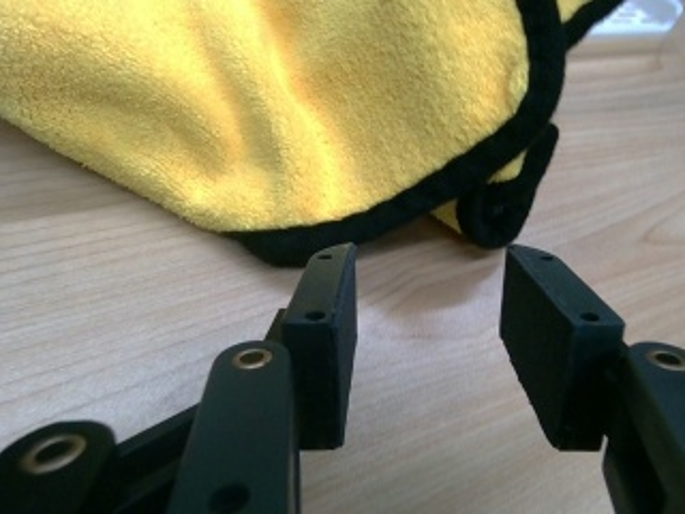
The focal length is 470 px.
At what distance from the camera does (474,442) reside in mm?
129

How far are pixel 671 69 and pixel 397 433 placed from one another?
0.33 m

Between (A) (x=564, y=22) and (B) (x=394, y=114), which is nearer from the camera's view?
(A) (x=564, y=22)

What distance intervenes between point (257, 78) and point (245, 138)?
0.02 meters

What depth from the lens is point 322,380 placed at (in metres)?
0.08

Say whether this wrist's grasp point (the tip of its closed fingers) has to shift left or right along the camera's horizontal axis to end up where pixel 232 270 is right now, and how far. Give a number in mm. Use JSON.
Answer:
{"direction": "left", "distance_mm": 55}

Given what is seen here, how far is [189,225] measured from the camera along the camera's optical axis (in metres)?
0.16

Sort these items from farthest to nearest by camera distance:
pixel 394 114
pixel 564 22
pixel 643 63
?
pixel 643 63 → pixel 394 114 → pixel 564 22

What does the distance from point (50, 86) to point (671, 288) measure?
234 millimetres

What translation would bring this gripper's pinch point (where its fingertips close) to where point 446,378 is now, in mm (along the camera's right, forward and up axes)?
(12, 29, -30)

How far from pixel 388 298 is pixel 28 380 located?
0.10m

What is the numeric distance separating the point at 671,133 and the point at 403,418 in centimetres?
23.7

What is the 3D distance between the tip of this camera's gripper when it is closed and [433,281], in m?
0.05

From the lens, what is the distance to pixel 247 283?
0.15 m

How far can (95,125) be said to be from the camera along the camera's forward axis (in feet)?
0.53

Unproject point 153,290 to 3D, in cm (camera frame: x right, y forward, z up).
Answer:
(-5.6, 14.4, -1.0)

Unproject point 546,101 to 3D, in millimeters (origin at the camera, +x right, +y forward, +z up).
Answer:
(59, 128, 44)

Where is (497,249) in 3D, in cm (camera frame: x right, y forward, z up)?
(6.0, 17.5, 0.3)

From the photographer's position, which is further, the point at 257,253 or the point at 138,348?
the point at 257,253

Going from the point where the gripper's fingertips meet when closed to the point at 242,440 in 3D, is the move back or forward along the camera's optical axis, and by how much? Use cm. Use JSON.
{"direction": "back", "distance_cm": 5.6}

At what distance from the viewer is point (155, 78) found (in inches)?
6.05

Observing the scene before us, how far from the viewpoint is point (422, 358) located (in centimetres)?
14.4

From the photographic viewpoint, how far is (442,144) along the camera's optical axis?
14.0 cm

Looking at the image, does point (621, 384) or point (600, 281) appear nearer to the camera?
point (621, 384)

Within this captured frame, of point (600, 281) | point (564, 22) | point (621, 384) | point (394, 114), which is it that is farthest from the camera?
point (600, 281)

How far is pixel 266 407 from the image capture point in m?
0.06

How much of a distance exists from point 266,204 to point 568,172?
0.474 ft
